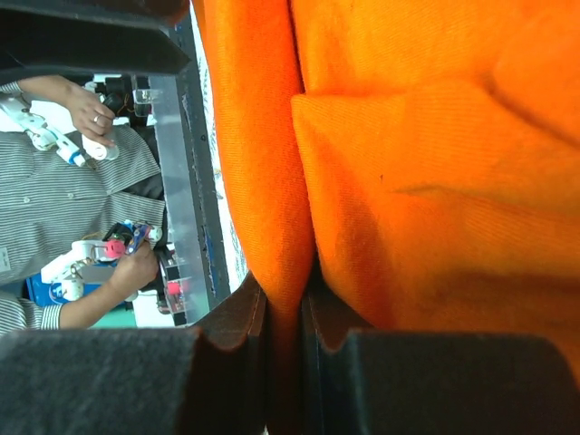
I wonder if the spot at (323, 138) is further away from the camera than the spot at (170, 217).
no
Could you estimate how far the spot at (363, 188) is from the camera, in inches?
3.7 inches
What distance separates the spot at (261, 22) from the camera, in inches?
4.1 inches
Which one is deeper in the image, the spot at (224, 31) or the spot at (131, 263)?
the spot at (131, 263)
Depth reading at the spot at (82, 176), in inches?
34.7 inches
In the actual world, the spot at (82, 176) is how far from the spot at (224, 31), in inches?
36.4 inches
